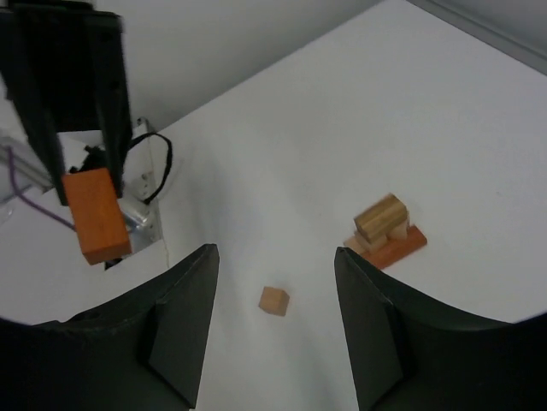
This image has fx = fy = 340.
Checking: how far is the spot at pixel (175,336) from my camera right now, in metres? 0.091 m.
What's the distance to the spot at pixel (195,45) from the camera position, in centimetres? The spot at pixel (195,45) sits about 83.3 cm away.
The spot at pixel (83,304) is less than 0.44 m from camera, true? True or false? false
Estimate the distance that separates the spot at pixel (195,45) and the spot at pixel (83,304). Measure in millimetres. Looks like 640 mm.
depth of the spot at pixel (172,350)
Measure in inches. I'd estimate 3.5 in.
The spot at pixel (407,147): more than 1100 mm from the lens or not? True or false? false
